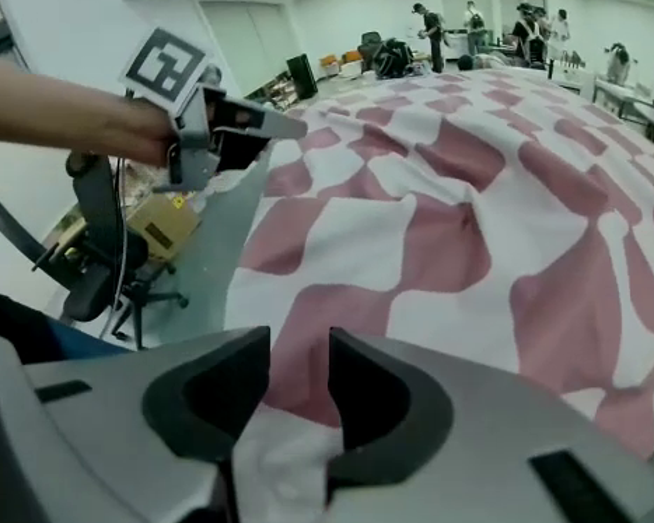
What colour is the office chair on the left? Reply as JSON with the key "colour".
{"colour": "black"}
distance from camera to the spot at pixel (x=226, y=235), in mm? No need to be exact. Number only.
1435
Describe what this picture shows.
A wrist or hand-held gripper camera looks over a rumpled cloth in a busy room, with a second gripper on the left and people standing in the background.
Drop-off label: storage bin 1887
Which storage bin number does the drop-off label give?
Bin 1887
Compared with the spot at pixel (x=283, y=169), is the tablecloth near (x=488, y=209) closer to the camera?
yep
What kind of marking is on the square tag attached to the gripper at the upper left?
A black-and-white fiducial marker pattern
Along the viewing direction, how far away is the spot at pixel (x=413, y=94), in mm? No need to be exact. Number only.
317
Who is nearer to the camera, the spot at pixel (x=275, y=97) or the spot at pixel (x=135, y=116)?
spot at pixel (x=135, y=116)
